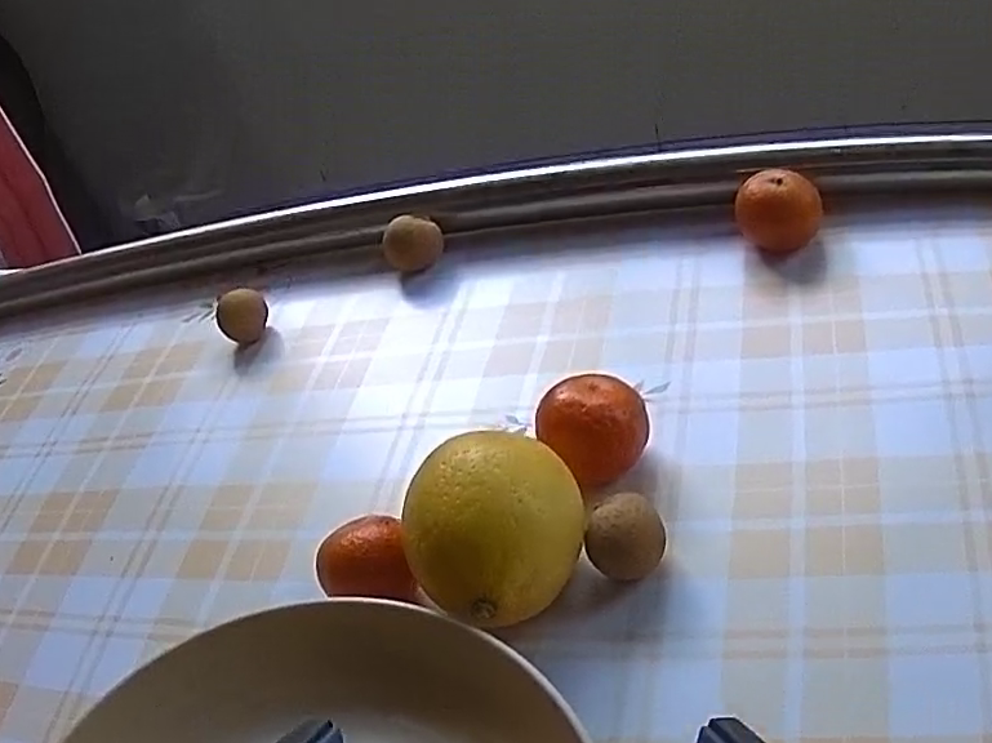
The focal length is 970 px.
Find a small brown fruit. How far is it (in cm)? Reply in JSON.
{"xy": [622, 537], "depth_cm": 28.5}
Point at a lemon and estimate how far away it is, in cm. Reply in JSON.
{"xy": [493, 514], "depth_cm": 27.0}
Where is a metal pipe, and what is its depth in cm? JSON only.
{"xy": [658, 187], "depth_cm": 42.6}
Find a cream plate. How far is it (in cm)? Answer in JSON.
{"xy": [457, 734], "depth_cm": 27.1}
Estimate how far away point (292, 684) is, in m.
0.294
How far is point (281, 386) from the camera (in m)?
0.423
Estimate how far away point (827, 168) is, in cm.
39.8
